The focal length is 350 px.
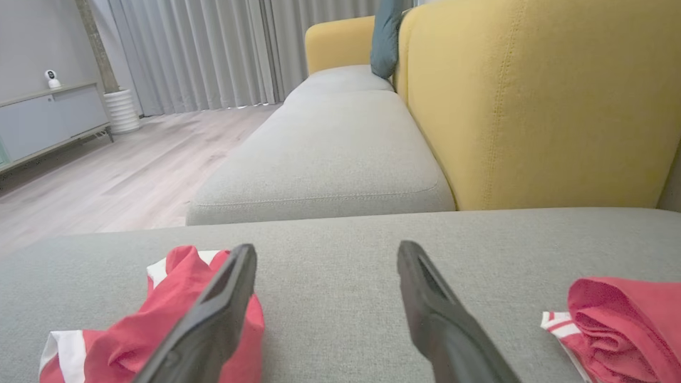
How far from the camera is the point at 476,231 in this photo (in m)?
0.441

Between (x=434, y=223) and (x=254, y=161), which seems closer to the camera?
(x=434, y=223)

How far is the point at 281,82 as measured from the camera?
150.96 inches

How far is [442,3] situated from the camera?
109.8 cm

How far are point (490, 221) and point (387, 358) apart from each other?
10.57 inches

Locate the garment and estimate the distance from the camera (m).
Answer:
(107,361), 0.210 m

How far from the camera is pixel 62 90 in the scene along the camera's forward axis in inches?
97.41

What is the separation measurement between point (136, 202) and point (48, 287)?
1397 mm

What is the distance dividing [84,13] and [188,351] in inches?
154.86

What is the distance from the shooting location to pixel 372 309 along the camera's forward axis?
32.0cm

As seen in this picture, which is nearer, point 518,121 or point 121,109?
point 518,121

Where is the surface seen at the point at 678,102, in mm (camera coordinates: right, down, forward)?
(494, -131, 531)

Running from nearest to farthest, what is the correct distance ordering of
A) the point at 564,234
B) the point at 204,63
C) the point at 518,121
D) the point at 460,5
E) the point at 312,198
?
the point at 564,234 → the point at 518,121 → the point at 312,198 → the point at 460,5 → the point at 204,63

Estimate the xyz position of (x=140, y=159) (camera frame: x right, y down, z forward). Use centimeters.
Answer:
(-137.7, -22.5, 237.2)

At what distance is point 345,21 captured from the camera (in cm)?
282.0

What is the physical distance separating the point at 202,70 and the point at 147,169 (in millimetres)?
2051

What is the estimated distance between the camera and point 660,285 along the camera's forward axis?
268mm

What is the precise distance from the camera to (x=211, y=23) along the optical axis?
3621 millimetres
